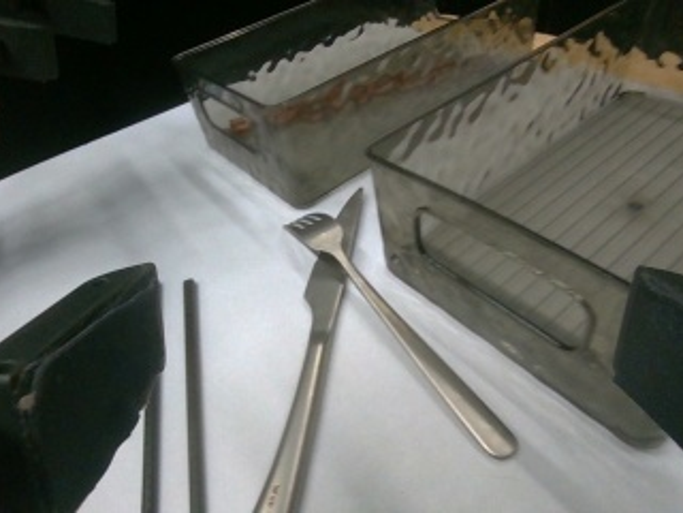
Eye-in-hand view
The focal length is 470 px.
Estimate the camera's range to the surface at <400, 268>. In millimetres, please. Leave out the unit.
247

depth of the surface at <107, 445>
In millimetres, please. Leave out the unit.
69

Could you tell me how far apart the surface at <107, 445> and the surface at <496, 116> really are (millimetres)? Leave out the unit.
261

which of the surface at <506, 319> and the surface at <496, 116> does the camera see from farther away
surface at <496, 116>

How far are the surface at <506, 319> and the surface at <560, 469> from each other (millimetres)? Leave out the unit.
59

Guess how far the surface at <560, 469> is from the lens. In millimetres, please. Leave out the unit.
173

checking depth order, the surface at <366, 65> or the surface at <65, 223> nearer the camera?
surface at <366, 65>

